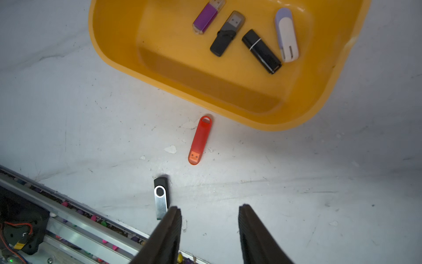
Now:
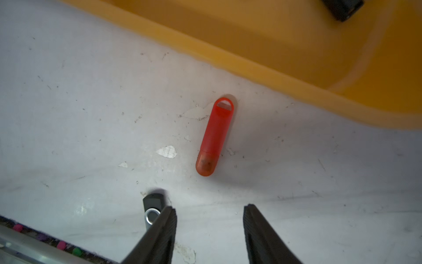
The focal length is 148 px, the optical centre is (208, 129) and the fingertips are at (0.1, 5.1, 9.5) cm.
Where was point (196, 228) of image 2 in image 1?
[187, 202]
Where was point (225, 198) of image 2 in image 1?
[207, 181]
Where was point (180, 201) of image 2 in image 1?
[178, 183]
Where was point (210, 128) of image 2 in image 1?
[197, 134]
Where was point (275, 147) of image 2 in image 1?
[238, 147]
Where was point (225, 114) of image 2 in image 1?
[207, 126]
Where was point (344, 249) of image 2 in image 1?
[286, 219]
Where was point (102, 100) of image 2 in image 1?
[132, 116]
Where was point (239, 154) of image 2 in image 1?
[215, 151]
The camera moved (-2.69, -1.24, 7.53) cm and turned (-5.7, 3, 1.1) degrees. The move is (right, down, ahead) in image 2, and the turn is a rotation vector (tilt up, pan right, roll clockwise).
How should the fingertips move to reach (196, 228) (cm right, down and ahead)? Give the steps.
In image 1: (187, 202)
Lens distortion: small
Without the rotation = (187, 202) rotated by (5.7, -3, -1.1) degrees = (181, 185)
Parallax in y = 185 − 228 = -43 px
Pixels from centre = 185 − 129 = 56 px
Depth = (focal length × move down − pixels from centre × move ahead) / parallax = (148 × (-1.24) − 56 × 7.53) / (-43) = (-183.52 − 421.68) / (-43) = -605.2 / (-43) = 14.1 cm
Right of the camera ≈ -1.2 cm
Down from the camera ≈ 8.7 cm
From the fingertips = (right, down, depth) − fingertips = (-1.2, 8.7, 14.1) − (0.1, 5.1, 9.5) = (-1.3, 3.6, 4.6) cm
Would closing now pinch that exact spot? no
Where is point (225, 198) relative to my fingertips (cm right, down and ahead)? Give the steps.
In image 1: (207, 181)
Lens distortion: small
Without the rotation = (207, 181) rotated by (5.7, -3, -1.1) degrees = (200, 165)
Parallax in y = 165 − 198 = -33 px
Pixels from centre = 165 − 129 = 36 px
Depth = (focal length × move down − pixels from centre × move ahead) / parallax = (148 × (-1.24) − 36 × 7.53) / (-33) = (-183.52 − 271.08) / (-33) = -454.6 / (-33) = 13.8 cm
Right of the camera ≈ 1.5 cm
Down from the camera ≈ 6.0 cm
From the fingertips = (right, down, depth) − fingertips = (1.5, 6.0, 13.8) − (0.1, 5.1, 9.5) = (1.4, 0.9, 4.3) cm
Would closing now pinch that exact spot? no
